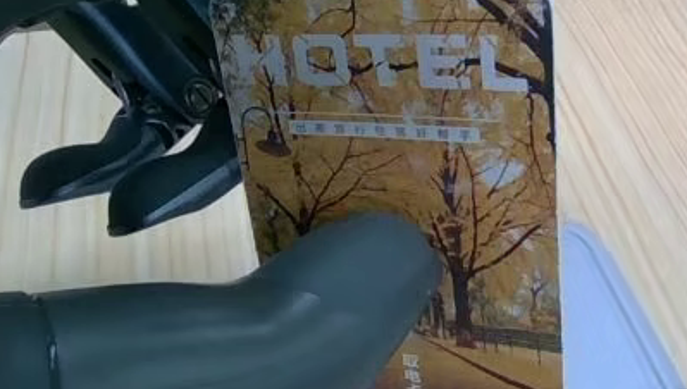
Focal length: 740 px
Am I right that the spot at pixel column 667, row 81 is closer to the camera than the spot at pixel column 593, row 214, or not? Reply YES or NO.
NO
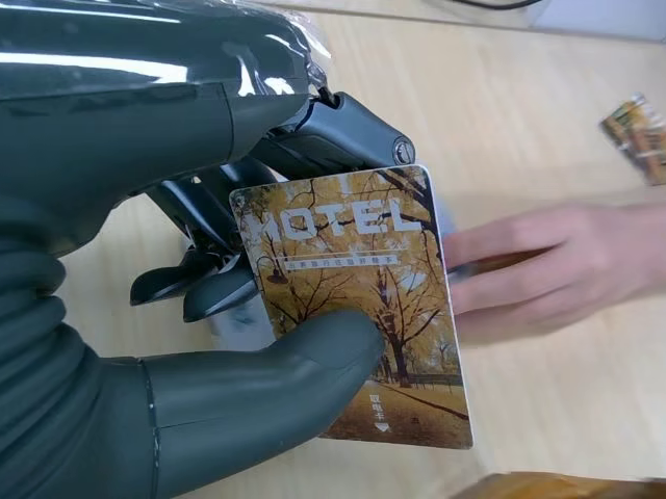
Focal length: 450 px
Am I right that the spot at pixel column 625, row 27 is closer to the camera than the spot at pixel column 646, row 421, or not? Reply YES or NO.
NO
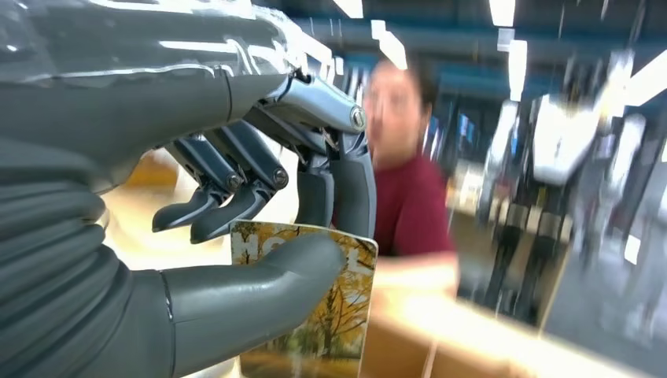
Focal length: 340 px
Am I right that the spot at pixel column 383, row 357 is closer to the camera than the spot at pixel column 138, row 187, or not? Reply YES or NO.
YES
